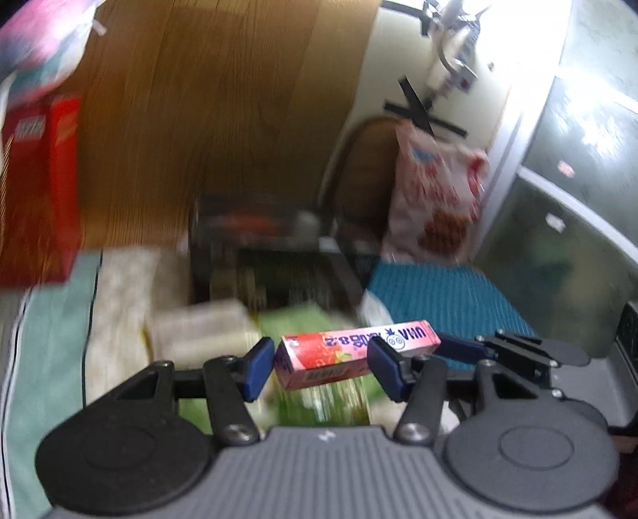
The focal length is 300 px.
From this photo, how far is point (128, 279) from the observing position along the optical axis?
278 millimetres

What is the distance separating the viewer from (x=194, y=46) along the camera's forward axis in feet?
0.805

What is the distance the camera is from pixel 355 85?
14.06 inches

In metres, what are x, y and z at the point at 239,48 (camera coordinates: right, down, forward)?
(-0.104, -0.267, 0.270)

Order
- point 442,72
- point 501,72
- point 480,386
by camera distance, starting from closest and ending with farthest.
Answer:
point 480,386 → point 442,72 → point 501,72

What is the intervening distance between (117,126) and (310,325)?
334mm

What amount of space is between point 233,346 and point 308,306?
0.380 ft

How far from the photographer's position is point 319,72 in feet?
1.075

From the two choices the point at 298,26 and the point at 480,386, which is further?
the point at 298,26

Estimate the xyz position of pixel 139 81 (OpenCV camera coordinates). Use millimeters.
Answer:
(-222, -224, 242)

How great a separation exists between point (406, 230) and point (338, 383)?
319 millimetres

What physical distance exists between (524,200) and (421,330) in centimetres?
55.0

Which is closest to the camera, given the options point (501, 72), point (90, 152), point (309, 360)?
point (309, 360)

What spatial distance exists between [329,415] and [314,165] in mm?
352

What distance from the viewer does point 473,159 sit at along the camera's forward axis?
48.8 cm

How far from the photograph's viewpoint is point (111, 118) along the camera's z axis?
0.251 m

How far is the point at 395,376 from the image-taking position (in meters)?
0.102

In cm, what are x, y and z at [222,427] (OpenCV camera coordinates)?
(-2.4, 3.7, 5.9)

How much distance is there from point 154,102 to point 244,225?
200 mm

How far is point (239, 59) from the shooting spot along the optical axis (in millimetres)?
279

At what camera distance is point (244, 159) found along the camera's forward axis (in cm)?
37.4

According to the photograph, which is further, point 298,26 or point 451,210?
point 451,210

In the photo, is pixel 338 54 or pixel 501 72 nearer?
pixel 338 54
